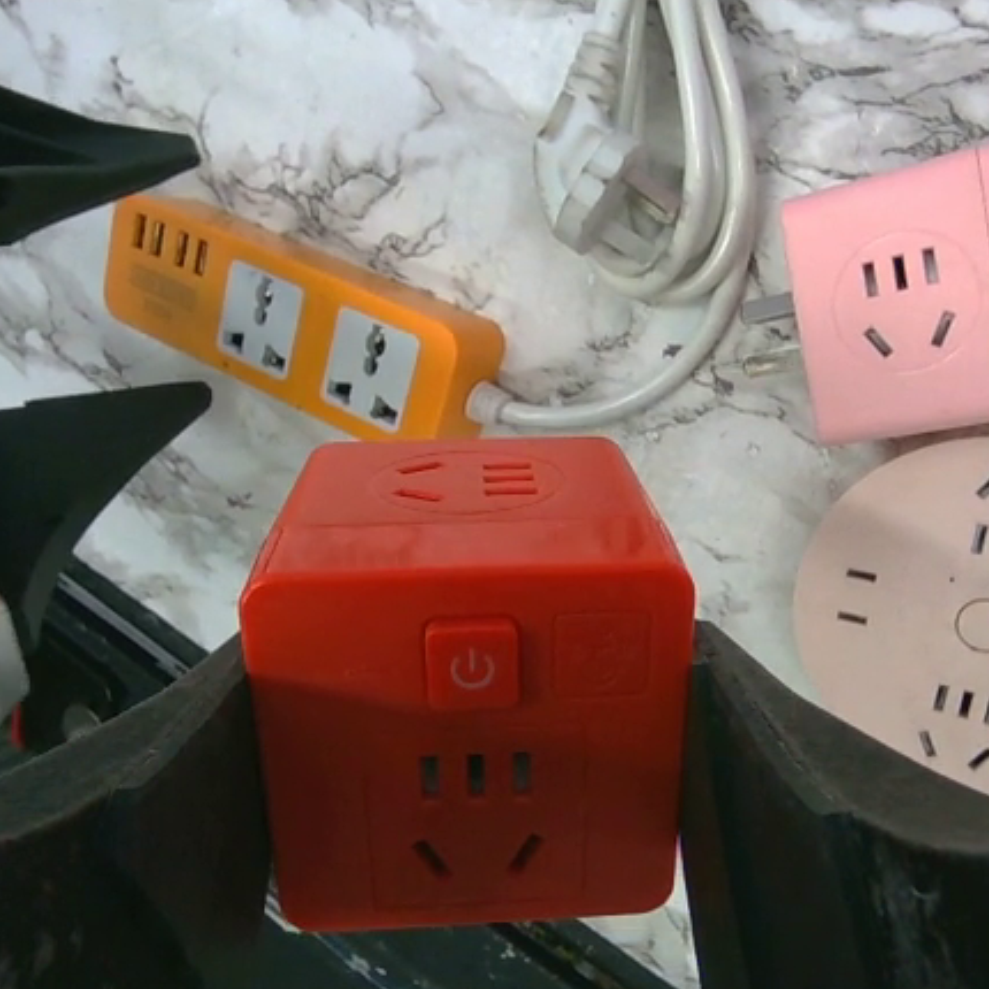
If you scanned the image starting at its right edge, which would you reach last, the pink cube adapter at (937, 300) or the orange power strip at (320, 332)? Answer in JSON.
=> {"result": "the orange power strip"}
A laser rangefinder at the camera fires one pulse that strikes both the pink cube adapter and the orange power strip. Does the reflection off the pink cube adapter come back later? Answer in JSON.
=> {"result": "no"}
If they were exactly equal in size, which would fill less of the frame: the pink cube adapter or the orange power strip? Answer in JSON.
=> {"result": "the orange power strip"}
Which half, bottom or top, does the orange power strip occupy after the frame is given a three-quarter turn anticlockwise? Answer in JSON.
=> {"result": "top"}
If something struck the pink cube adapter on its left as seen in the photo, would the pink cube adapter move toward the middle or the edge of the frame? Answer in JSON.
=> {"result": "the edge"}
